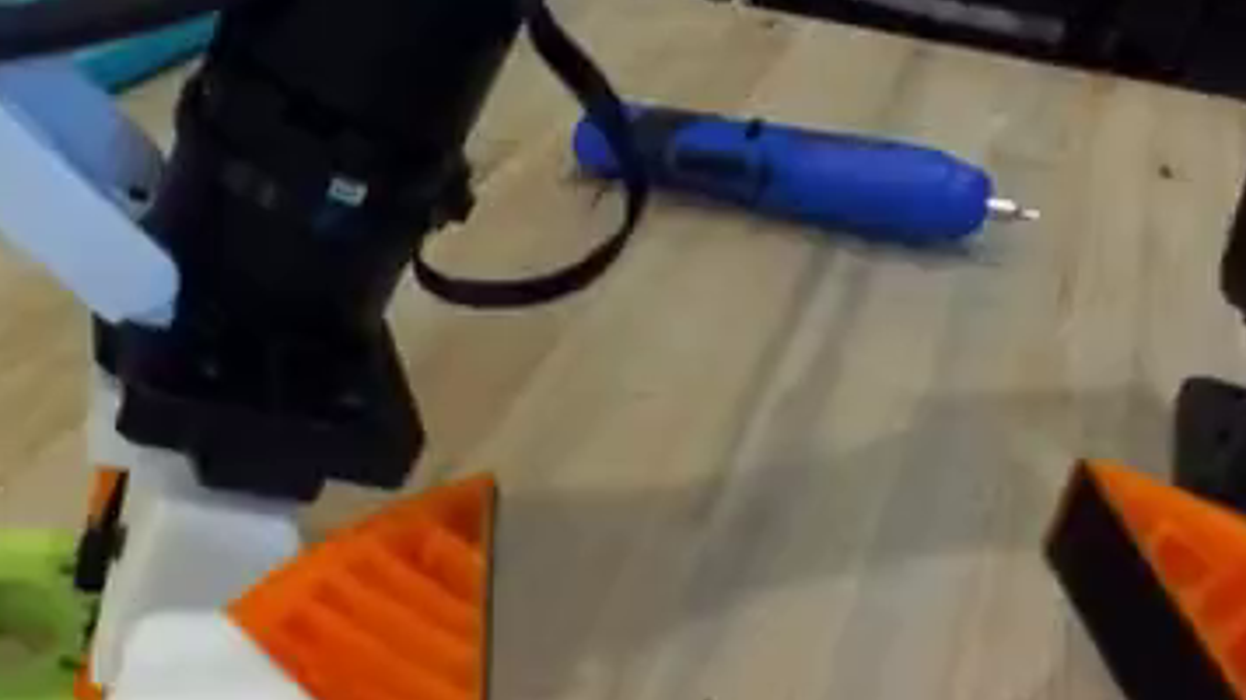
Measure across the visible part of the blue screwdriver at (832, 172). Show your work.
Physical size ≈ 4.3 cm
Edge pixels: (824, 224), (839, 134)
Size in pixels = sqrt((839 - 824)^2 + (224 - 134)^2) = 91 px
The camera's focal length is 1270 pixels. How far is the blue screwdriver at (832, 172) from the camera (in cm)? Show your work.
Distance = focal length * physical size / size in pixels = 1270 * 4.3 / 91 = 60.0 cm
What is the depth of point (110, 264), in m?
0.27
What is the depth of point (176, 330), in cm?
28.2
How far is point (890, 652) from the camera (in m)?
0.40
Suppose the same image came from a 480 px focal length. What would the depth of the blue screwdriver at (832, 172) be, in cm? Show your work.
Distance = focal length * physical size / size in pixels = 480 * 4.3 / 91 = 22.7 cm
